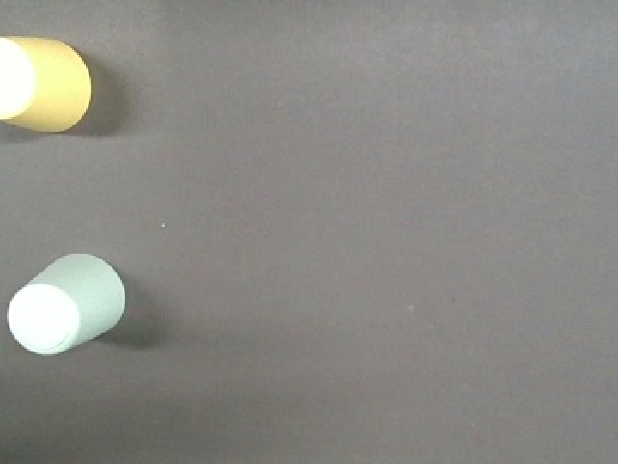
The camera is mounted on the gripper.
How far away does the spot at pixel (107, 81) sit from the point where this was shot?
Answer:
It's roughly 21.8 in from the lens.
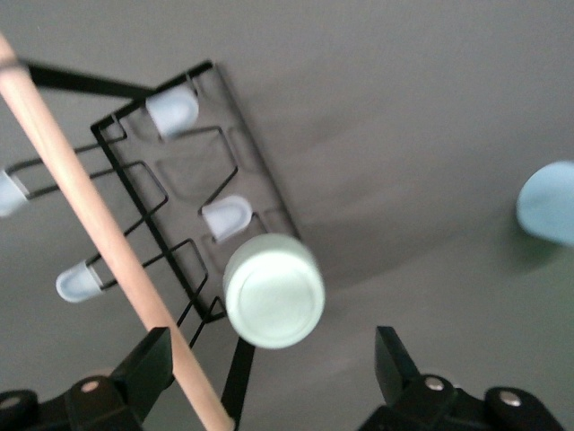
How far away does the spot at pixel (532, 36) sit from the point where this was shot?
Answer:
It's roughly 12.2 in from the lens.
